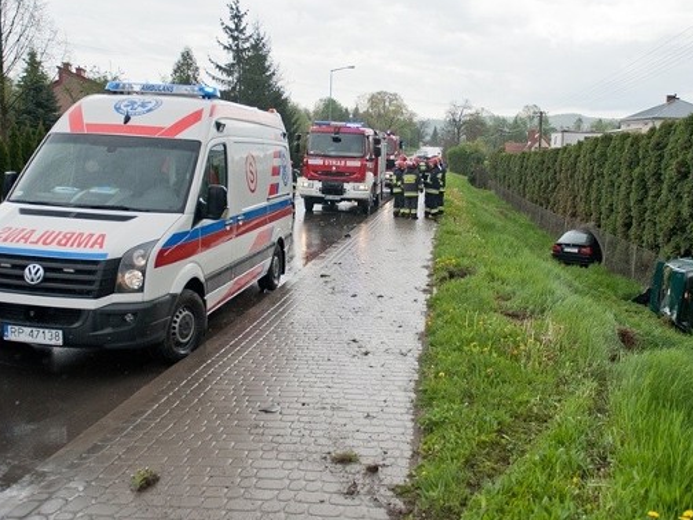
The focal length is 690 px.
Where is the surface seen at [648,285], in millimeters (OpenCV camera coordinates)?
(6983, 588, 15653)

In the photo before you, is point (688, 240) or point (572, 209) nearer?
point (688, 240)

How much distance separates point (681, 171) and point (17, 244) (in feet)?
45.0

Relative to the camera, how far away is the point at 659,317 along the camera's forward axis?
39.6ft

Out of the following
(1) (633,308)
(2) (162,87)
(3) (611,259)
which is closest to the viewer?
(2) (162,87)

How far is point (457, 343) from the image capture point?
23.0 ft

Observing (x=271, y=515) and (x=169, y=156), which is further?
(x=169, y=156)

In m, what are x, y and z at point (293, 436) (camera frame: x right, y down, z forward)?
(-0.39, 1.30, 5.07)

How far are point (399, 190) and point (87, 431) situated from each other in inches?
715

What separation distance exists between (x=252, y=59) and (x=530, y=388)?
176 ft

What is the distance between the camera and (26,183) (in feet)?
24.2

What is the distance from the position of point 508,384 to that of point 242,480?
8.08ft

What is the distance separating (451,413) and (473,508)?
4.86ft

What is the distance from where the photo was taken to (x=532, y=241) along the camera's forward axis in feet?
83.1

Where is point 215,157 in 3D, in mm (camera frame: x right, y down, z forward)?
(-1492, -1166, 7907)

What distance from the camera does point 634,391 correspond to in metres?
4.96

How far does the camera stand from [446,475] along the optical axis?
4178mm

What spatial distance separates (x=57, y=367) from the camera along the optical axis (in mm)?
6790

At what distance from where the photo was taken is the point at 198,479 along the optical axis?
4.37m

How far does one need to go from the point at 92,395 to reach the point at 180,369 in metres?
0.87

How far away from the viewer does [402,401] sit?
5.87 metres

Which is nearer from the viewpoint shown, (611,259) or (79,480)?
(79,480)

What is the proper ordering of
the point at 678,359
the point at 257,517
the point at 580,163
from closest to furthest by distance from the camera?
the point at 257,517, the point at 678,359, the point at 580,163
